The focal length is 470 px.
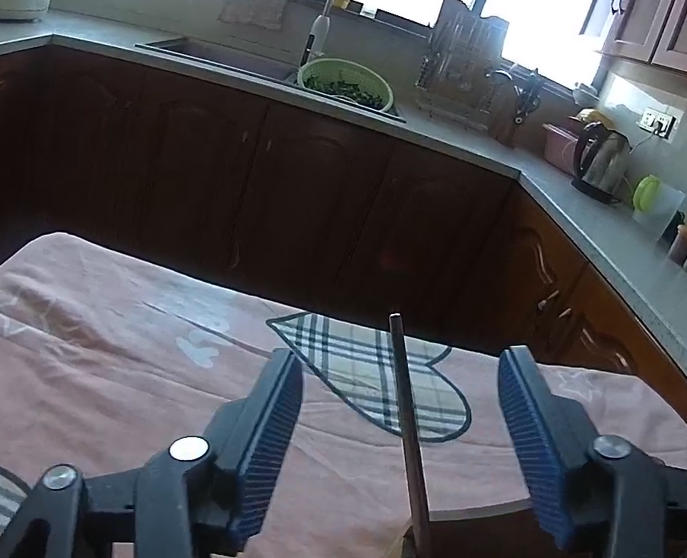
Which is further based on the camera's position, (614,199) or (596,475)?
(614,199)

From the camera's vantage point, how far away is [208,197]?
3.548 ft

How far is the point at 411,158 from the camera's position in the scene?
1.030 m

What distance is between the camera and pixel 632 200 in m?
1.361

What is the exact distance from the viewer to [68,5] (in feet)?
4.332

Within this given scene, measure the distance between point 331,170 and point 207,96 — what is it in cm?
32.7

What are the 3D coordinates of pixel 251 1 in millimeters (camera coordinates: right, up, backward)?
(-318, 878, -1345)

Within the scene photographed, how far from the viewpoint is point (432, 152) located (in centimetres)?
102.2

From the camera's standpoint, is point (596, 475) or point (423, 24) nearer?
point (596, 475)

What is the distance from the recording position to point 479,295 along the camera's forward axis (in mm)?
1166

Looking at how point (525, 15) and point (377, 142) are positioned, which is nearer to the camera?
point (377, 142)

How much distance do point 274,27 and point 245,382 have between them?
1394 millimetres

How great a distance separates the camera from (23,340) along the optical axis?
0.855ft

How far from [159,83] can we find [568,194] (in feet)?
3.395

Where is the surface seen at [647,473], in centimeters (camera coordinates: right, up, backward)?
(4.9, -3.4, -6.4)

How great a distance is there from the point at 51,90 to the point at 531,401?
1.262 metres

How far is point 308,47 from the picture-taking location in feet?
4.463

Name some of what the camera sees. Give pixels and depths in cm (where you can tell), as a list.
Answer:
- pink tablecloth (105, 372): 27.1 cm
- chopstick (413, 448)
